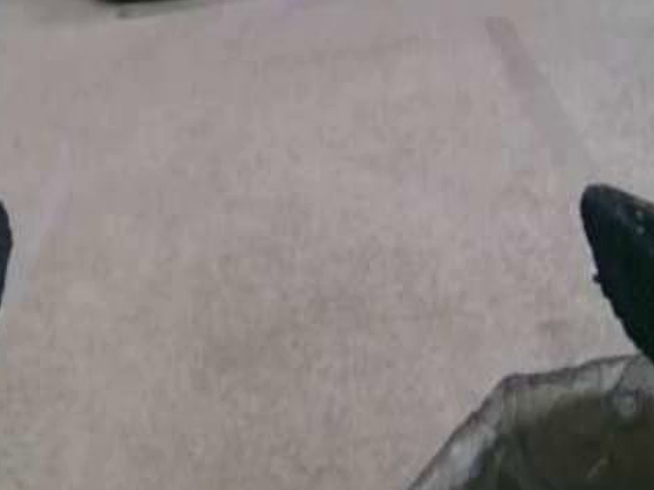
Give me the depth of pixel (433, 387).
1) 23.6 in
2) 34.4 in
1)
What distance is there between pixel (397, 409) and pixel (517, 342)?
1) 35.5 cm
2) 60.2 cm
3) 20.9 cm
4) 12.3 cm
4)
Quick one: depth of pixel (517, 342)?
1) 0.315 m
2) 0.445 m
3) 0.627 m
3)
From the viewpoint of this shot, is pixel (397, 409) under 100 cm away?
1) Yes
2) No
1)
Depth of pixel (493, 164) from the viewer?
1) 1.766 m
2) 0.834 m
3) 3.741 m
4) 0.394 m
2)
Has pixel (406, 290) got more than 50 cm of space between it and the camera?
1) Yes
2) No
1)
